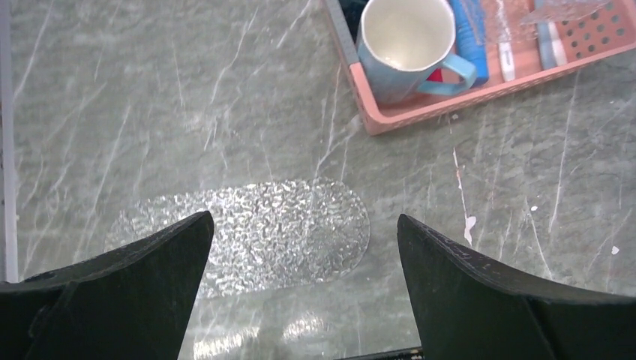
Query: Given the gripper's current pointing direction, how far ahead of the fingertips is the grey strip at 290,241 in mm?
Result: approximately 97mm
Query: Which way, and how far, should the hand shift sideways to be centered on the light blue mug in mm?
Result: right: 84mm
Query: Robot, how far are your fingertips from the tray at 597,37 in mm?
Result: approximately 413mm
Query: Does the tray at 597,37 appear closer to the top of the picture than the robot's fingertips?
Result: yes
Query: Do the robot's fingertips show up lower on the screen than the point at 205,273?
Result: no
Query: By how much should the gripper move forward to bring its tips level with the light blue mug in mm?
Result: approximately 204mm
